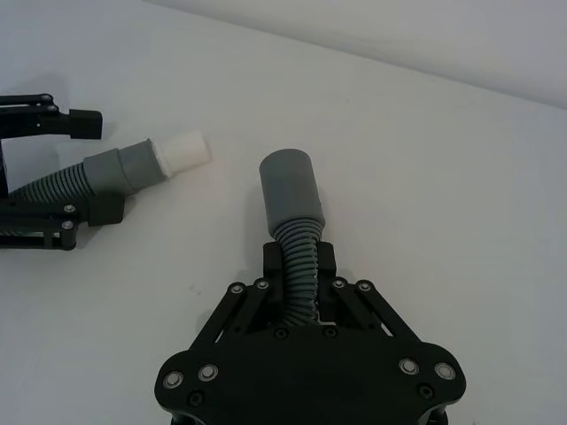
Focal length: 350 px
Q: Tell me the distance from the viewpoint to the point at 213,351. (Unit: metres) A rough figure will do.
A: 0.11
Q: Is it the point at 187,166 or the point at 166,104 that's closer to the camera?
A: point at 187,166
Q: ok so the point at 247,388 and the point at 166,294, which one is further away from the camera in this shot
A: point at 166,294
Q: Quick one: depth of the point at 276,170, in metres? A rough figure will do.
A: 0.17
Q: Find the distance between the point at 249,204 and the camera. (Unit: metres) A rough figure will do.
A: 0.17
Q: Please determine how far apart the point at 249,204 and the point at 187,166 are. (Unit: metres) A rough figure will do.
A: 0.04
